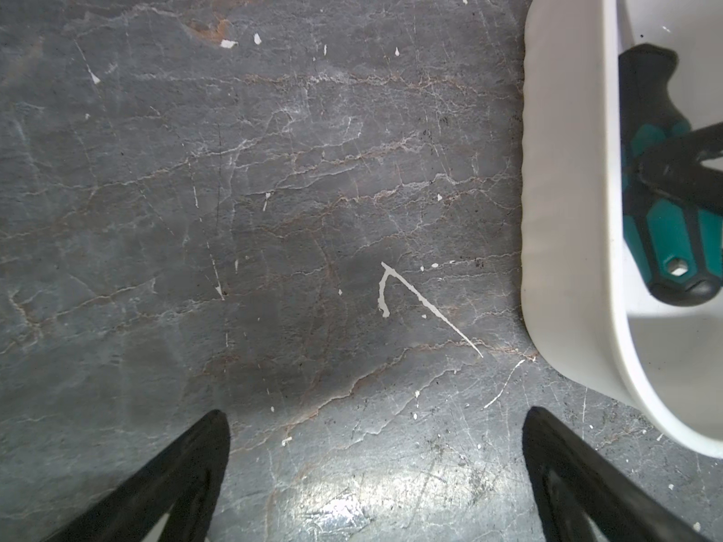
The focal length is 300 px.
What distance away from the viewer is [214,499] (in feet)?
0.303

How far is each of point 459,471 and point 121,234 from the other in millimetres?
188

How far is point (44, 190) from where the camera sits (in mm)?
134

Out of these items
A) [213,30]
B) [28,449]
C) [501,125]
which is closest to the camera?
[28,449]

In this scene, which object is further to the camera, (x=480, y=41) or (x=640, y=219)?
(x=480, y=41)

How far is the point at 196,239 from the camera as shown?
0.465 ft

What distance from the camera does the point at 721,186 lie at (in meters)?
0.089

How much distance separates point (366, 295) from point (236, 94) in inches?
4.43

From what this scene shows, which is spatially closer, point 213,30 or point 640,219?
point 640,219

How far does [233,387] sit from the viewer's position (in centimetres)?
13.8

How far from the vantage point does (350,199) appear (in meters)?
0.155

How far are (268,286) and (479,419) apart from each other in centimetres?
12.3

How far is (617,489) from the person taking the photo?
0.060m

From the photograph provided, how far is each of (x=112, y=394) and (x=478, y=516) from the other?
174mm

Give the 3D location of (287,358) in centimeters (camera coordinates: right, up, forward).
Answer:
(-3.4, -3.8, 14.3)

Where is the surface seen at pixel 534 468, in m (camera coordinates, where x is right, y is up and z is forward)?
(0.052, -0.055, 0.089)

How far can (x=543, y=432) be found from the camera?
0.272 ft

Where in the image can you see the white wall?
(567,189)
